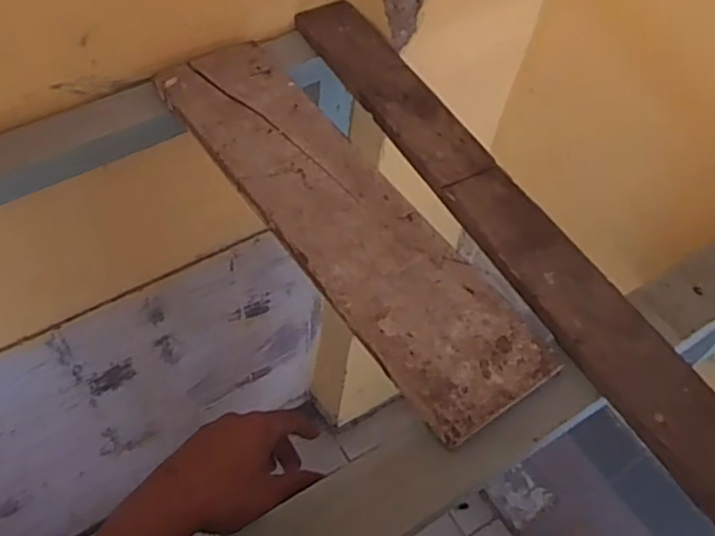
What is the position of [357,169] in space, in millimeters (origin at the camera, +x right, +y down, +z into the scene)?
(0, -95, 616)

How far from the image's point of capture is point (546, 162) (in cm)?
90.0

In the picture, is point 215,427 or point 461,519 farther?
point 461,519

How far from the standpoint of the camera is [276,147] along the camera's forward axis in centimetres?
62.1

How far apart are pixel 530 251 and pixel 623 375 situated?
13.1 cm

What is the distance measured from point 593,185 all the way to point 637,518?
24.25 inches

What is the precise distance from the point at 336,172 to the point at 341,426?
1.053 metres

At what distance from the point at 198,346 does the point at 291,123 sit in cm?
62.0

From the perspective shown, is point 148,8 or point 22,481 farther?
point 22,481

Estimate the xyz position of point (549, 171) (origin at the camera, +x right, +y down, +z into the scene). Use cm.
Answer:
(26.7, -13.5, 90.0)

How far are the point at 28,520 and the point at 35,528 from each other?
42mm

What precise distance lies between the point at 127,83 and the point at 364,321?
0.394 meters

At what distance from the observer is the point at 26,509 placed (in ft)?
4.002

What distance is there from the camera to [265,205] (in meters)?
0.578

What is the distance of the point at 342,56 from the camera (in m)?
0.689

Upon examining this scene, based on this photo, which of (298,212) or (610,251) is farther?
(610,251)

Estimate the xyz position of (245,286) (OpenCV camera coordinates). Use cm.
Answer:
(-19.3, 3.2, 109.1)

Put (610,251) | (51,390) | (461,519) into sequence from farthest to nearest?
1. (461,519)
2. (51,390)
3. (610,251)

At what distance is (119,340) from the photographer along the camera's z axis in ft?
3.248

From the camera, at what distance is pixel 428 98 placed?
0.687 m

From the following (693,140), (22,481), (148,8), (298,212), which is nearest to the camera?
(298,212)

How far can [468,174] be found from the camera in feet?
2.038

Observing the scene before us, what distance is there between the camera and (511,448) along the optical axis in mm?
498
